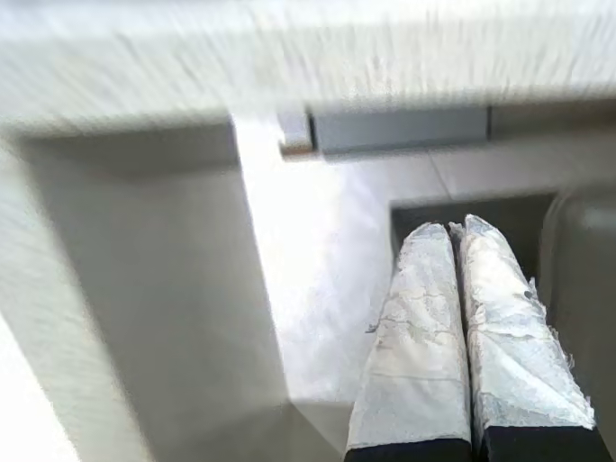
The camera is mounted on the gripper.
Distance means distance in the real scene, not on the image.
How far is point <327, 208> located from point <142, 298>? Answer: About 147.6 cm, straight-line.
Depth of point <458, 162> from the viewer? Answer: The camera is 199.7 cm from point <458, 162>.
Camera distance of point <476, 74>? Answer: Roughly 22.7 cm from the viewpoint.
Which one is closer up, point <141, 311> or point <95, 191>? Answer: Closer: point <95, 191>
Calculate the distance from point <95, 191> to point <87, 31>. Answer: About 10.1 cm apart.
